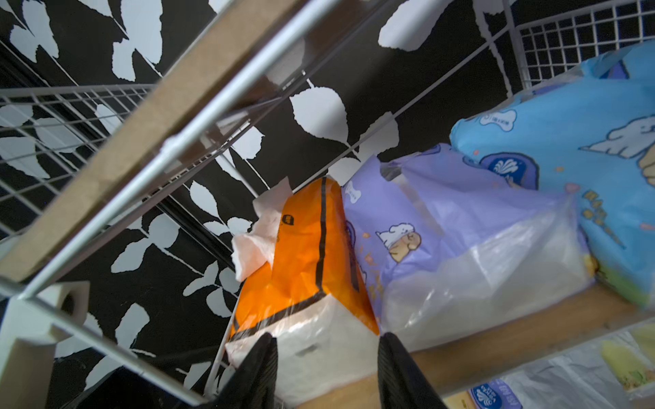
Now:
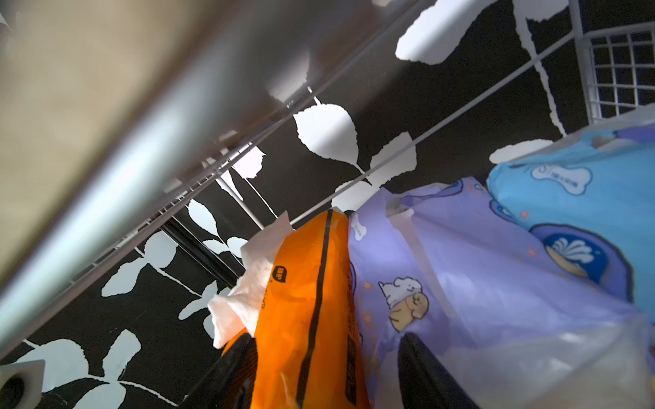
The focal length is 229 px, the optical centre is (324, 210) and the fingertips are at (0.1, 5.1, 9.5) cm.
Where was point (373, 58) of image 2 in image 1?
[359, 45]
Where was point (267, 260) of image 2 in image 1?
[276, 211]
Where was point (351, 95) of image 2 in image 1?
[341, 79]
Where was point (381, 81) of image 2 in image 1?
[367, 66]
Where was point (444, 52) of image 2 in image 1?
[418, 40]
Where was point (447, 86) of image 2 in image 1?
[421, 69]
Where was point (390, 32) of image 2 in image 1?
[372, 20]
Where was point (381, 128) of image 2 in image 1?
[368, 108]
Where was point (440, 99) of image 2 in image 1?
[415, 79]
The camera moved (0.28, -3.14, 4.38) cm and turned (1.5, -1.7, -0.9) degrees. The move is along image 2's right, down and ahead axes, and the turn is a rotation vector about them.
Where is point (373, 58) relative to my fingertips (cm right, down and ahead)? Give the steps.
Same point in image 1: (359, 45)
Lens distortion: small
Corrected for the turn = (359, 45) rotated by (-1.5, 1.7, 0.9) degrees = (368, 54)
Disparity in x = 368 − 373 = -5 px, too small to triangulate
Depth by eye ≈ 25.0 cm
Right of the camera ≈ 5.4 cm
Down from the camera ≈ -15.5 cm
Offset = (right, down, depth) − fingertips = (5.4, -15.5, 25.0) − (0.1, 5.1, 9.5) = (5.3, -20.6, 15.5) cm
If I closed now, would that point be between the fingertips? no
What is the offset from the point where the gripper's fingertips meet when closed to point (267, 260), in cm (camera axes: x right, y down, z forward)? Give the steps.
Same point in image 1: (276, 211)
Lens distortion: small, but non-square pixels can throw off triangulation
Depth by eye ≈ 16.5 cm
Right of the camera ≈ -4.1 cm
Down from the camera ≈ 3.4 cm
Offset = (right, down, depth) − fingertips = (-4.1, 3.4, 16.5) − (0.1, 5.1, 9.5) = (-4.2, -1.7, 7.0) cm
If I closed now, would that point be between the fingertips? no
